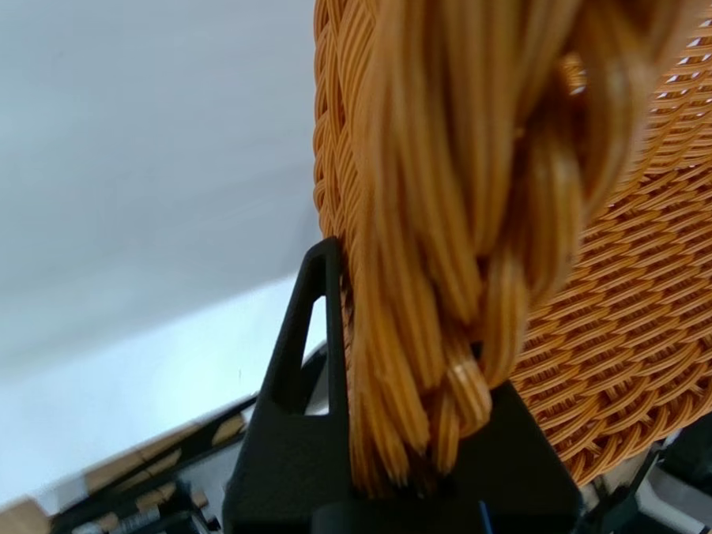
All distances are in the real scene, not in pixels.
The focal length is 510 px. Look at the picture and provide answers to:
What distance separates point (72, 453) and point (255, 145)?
0.762ft

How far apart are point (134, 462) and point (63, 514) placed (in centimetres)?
6.5

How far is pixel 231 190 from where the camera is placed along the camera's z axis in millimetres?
285

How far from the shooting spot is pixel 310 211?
1.054ft

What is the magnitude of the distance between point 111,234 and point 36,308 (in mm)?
57

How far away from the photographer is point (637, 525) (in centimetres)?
74.1

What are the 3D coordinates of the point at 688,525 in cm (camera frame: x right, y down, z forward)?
(44.6, 34.8, 69.2)

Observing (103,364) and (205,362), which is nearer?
(103,364)

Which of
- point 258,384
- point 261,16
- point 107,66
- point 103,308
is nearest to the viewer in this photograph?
point 107,66

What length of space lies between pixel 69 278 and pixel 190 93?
0.116m

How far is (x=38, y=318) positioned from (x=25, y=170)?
0.275ft

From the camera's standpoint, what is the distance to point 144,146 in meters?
0.248

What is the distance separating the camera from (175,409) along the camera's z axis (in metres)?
0.346

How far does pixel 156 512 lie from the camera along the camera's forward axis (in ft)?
1.315

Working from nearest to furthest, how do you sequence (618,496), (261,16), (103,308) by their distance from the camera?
(261,16) → (103,308) → (618,496)

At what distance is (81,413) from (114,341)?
5.7 centimetres

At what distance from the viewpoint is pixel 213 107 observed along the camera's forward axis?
25.7cm

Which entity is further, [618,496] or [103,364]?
[618,496]

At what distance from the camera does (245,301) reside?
33.1 centimetres

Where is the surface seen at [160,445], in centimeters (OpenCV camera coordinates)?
(-15.2, 13.9, 38.6)

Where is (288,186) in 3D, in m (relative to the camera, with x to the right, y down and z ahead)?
(-0.041, -0.048, 0.304)

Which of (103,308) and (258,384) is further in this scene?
(258,384)

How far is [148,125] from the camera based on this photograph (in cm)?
24.4
